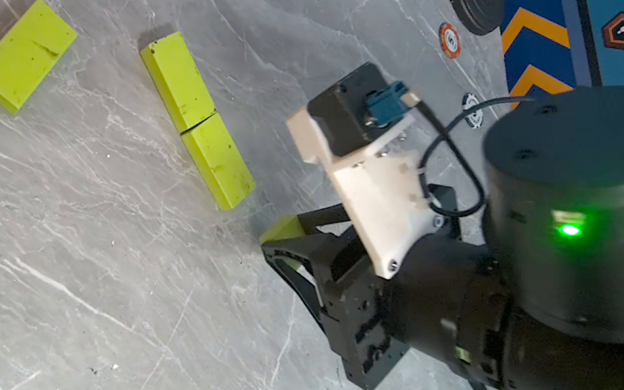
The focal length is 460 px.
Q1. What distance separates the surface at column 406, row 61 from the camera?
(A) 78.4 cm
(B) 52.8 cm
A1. (B) 52.8 cm

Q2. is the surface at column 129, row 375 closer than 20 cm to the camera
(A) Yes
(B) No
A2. (B) No

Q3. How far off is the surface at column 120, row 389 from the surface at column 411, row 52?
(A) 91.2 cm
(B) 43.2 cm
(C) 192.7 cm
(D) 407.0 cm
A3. (B) 43.2 cm

